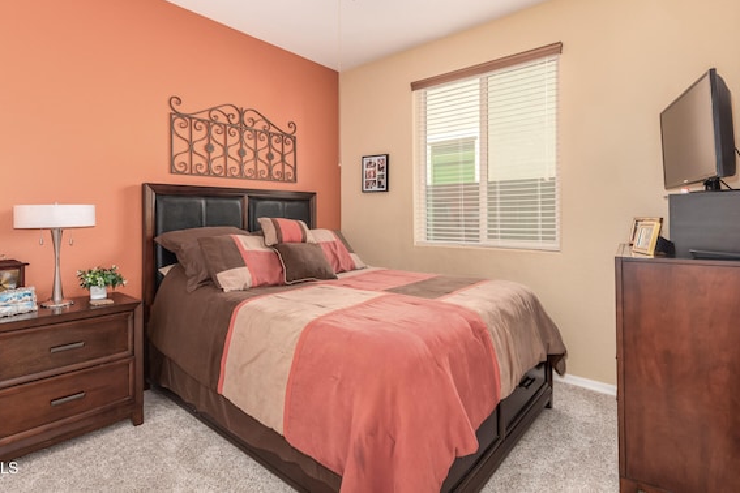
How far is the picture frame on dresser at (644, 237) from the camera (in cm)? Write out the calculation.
Endpoints: (646, 217), (646, 255)
True size ~ 17.5 cm
Apparent size = 255 - 217 = 38 px
Focal length ~ 390 px
Distance from the camera = focal length * true size / apparent size = 390 * 17.5 / 38 = 179.6 cm
